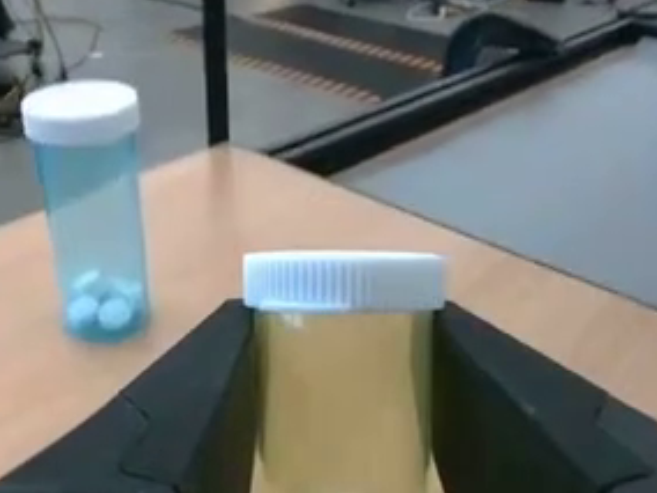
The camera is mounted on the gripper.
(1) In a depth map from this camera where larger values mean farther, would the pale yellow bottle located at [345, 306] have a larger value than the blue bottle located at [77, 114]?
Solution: No
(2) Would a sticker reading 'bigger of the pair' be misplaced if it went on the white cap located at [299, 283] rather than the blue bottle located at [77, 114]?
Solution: Yes
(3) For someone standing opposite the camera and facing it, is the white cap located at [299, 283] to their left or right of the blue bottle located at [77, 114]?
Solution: Left
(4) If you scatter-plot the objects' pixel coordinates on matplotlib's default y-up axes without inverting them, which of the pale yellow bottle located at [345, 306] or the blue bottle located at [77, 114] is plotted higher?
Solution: The pale yellow bottle
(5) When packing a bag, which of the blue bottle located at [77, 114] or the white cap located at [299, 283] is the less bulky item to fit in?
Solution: The white cap
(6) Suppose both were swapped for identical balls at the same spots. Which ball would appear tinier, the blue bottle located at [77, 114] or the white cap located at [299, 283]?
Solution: The blue bottle
